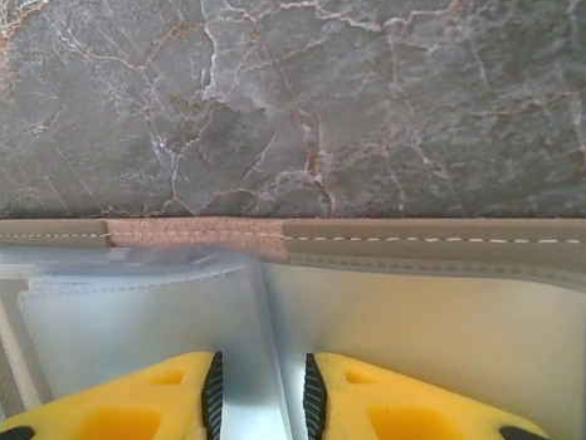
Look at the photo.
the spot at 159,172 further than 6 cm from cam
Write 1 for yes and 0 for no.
1
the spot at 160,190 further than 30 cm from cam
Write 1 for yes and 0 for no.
0
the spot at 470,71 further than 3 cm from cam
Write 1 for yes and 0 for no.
1
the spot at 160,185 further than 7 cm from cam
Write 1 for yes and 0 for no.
1
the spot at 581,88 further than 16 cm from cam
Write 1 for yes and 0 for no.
0
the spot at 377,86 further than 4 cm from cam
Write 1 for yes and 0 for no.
1
